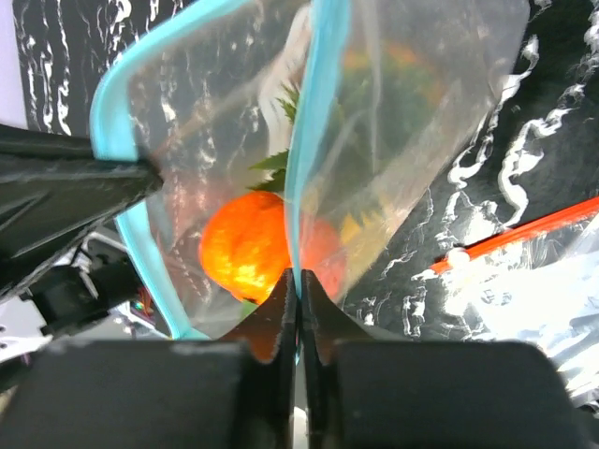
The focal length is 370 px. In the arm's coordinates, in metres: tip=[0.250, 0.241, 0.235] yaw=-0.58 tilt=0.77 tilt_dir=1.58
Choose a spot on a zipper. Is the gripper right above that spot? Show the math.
Zipper: pixel (585, 210)
Where the gripper would land: (415, 195)
Gap right in the picture ≈ 0.130 m
Gap up in the picture ≈ -0.003 m
Picture right, in the arm's axes = (cos(yaw), sin(yaw)) = (cos(-0.58), sin(-0.58)) = (0.836, -0.548)
Picture up, in the arm's axes = (-sin(yaw), cos(yaw)) = (0.548, 0.836)
Move = gap right * picture right + gap up * picture up = 0.130 * (0.836, -0.548) + (-0.003) * (0.548, 0.836) = (0.107, -0.074) m
New position = tip + move = (0.250, 0.241) + (0.107, -0.074) = (0.357, 0.167) m
Distance to move = sqrt(0.107^2 + (-0.074)^2) = 0.130 m
Lined up (within 0.02 m)? 0.130 >= 0.02, so no
